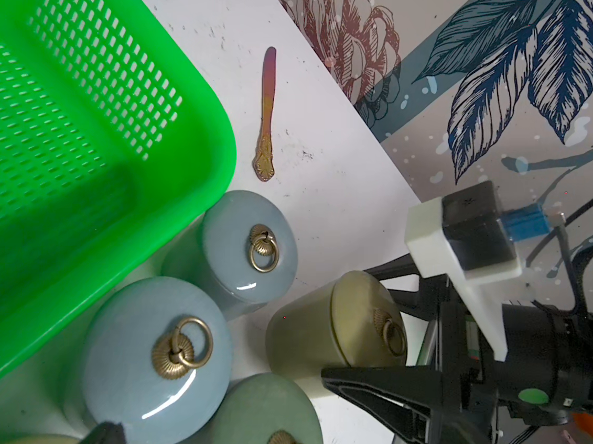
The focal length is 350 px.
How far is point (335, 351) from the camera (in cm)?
23.9
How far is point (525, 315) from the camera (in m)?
0.220
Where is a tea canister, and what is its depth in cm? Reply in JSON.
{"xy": [303, 339], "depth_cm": 26.1}
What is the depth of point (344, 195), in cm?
49.1
